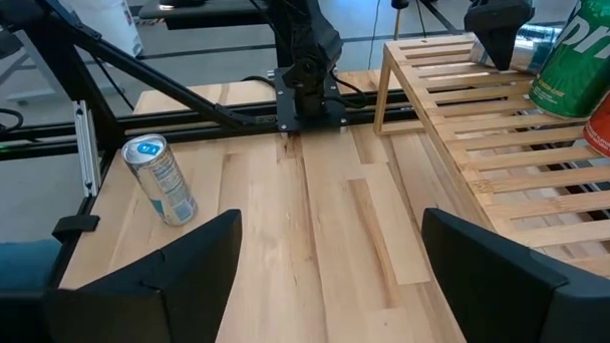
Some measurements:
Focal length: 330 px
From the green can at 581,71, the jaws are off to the left as seen in the photo.
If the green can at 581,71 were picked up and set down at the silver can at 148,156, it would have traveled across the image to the left.
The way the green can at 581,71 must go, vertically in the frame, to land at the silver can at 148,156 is down.
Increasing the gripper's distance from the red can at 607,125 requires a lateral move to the left.
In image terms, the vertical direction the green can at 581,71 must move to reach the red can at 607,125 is down.
